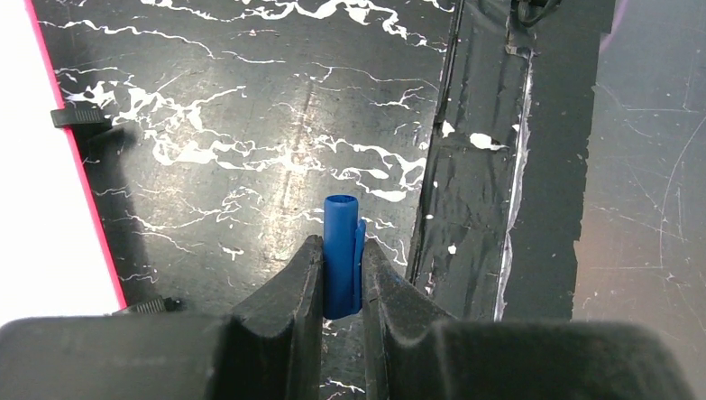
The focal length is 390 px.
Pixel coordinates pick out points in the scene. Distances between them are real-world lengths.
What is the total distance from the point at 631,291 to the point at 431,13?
0.271 m

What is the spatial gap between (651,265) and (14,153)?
45.6 cm

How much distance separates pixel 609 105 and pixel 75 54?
0.447m

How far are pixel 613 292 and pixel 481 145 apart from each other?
147 millimetres

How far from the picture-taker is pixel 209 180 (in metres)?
0.305

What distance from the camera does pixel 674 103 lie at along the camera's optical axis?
0.317 m

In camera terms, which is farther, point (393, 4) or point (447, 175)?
point (393, 4)

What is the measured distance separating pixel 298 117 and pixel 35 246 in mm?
197

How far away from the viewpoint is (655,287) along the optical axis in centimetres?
29.3

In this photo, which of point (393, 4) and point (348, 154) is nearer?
point (348, 154)

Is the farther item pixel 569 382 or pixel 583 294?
pixel 583 294

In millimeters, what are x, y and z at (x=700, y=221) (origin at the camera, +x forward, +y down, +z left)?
(301, 17, -270)

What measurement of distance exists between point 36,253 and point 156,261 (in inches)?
2.96

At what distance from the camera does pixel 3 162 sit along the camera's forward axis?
0.241m

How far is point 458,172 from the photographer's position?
12.15 inches

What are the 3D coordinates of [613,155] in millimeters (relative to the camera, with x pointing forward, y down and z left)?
(309, -35, -208)

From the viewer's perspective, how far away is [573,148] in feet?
1.016

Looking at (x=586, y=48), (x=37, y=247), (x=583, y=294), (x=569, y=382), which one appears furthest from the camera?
(x=586, y=48)

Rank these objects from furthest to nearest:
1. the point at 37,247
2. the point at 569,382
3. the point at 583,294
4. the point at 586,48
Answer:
the point at 586,48
the point at 583,294
the point at 37,247
the point at 569,382

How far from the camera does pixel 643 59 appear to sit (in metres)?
0.323

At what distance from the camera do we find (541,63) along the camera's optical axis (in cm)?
32.2

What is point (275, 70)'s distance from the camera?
32.0 cm

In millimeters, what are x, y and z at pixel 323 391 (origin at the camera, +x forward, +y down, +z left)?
(281, 138, 21)
